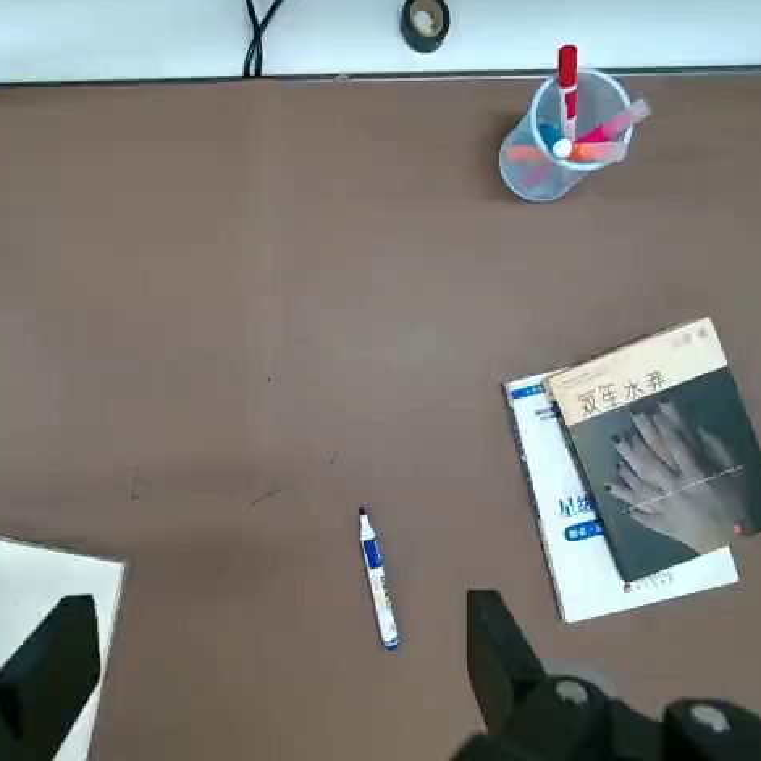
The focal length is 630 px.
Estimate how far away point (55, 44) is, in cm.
63.3
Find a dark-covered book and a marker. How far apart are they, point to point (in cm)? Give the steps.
Dark-covered book: at (666, 449), depth ≈ 58.6 cm
Marker: at (369, 538), depth ≈ 59.9 cm
Gap across the image ≈ 29.3 cm
Depth gap = 59.9 − 58.6 = 1.3 cm
Straight-line distance = √(gap across the image² + depth gap²) = √(29.3² + 1.3²) = 29.3 cm
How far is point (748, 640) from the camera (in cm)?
60.3
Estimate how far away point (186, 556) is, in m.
0.608
